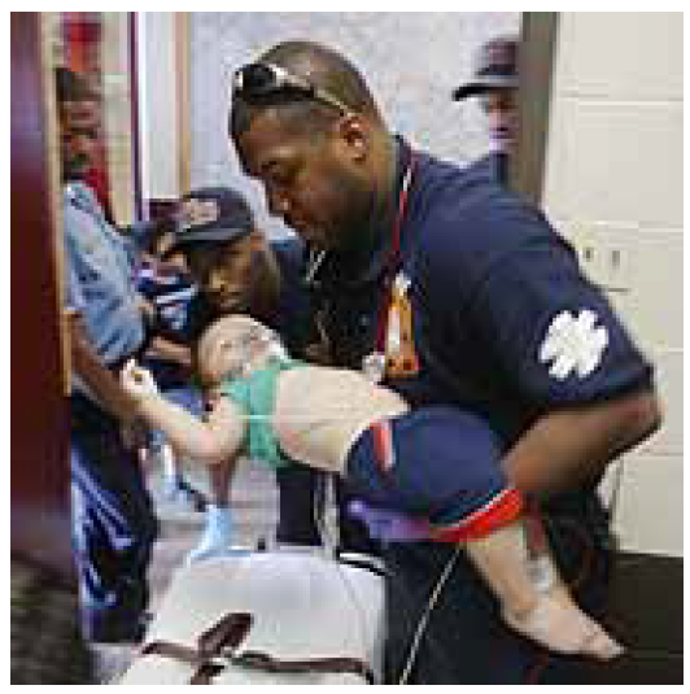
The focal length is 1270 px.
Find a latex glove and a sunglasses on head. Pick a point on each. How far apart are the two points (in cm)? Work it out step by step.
Latex glove: at (389, 523), depth ≈ 154.8 cm
Sunglasses on head: at (279, 84), depth ≈ 141.8 cm
Gap in the image plane ≈ 52.3 cm
Depth gap = 154.8 - 141.8 = 13.0 cm
Straight-line distance = √(gap in the image plane² + depth gap²) = √(52.3² + 13.0²) = 53.9 cm
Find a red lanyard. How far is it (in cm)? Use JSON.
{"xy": [392, 260], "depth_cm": 145.6}
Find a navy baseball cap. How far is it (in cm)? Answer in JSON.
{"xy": [210, 217], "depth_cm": 149.7}
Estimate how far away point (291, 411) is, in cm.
149.8
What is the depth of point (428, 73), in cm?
148.8
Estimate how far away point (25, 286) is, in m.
1.50
